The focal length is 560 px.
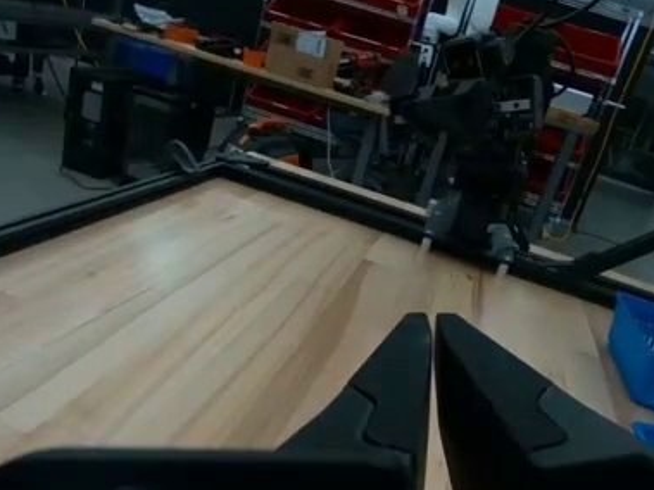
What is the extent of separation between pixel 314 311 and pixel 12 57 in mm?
4249

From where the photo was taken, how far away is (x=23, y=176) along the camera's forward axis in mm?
2813

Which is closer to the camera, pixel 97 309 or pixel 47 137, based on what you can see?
pixel 97 309

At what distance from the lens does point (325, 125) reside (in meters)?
3.35

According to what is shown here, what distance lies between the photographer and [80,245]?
0.52 metres

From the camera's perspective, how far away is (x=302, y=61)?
2.79 m

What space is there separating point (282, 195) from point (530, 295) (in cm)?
36.3

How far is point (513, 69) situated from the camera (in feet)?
1.99

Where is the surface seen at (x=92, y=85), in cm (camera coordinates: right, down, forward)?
(-117.6, -80.8, 295.1)

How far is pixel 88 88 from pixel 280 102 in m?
1.05

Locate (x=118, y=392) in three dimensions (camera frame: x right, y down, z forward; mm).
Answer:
(-126, 90, 355)

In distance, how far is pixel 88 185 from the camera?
289.4 cm

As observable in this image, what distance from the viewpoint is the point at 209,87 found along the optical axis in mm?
3195

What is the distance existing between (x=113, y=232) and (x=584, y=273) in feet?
1.91

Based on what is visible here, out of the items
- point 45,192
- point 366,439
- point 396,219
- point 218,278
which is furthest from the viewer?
point 45,192

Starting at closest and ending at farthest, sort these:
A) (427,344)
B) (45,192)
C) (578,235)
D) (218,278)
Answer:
(427,344) < (218,278) < (45,192) < (578,235)

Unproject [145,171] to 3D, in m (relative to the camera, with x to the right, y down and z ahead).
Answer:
(-0.933, -0.382, 3.019)

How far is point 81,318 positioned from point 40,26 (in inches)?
159.25

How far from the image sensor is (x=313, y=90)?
2.78 m

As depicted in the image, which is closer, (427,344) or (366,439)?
(366,439)

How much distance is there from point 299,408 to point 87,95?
2980 mm

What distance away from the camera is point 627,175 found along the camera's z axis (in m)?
4.49

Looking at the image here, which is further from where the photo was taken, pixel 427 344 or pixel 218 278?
pixel 218 278
